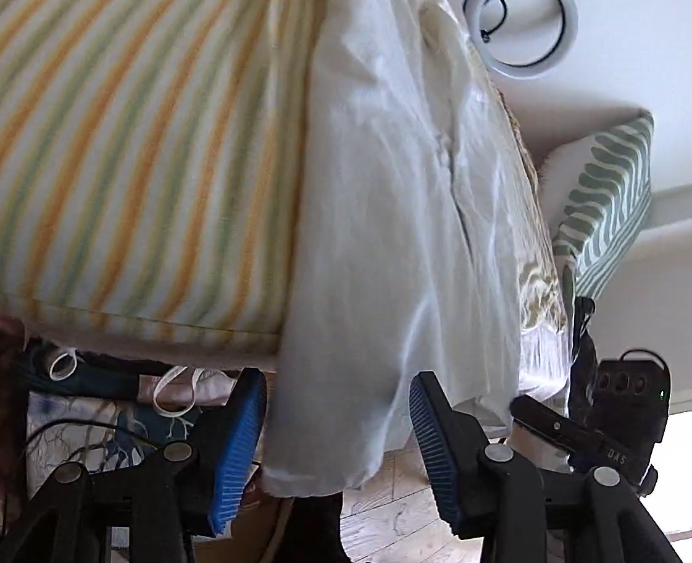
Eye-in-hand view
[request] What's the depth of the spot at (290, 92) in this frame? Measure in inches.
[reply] around 5.4 in
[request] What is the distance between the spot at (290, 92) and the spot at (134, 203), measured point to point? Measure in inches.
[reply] around 3.2 in
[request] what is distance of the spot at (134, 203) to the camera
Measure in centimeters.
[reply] around 8.6 cm
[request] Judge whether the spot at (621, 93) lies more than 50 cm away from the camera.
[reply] yes
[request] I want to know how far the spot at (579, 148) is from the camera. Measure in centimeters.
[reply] around 82.9 cm
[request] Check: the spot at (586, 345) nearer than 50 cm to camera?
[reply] no
